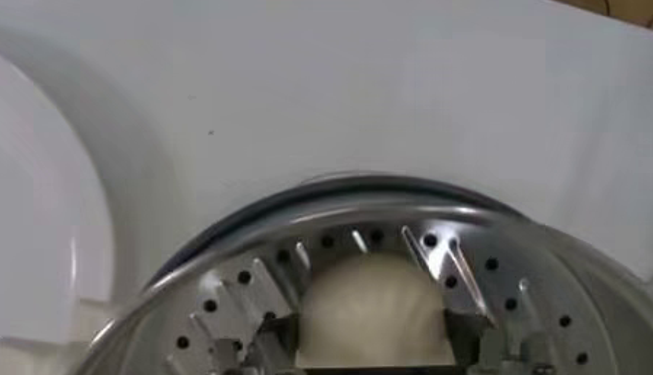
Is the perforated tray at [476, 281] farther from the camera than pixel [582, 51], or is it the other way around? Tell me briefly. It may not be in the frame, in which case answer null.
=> pixel [582, 51]
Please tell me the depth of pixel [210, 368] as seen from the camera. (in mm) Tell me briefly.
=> It's about 254mm away.
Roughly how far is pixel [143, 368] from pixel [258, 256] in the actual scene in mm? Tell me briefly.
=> Roughly 81mm in a straight line.
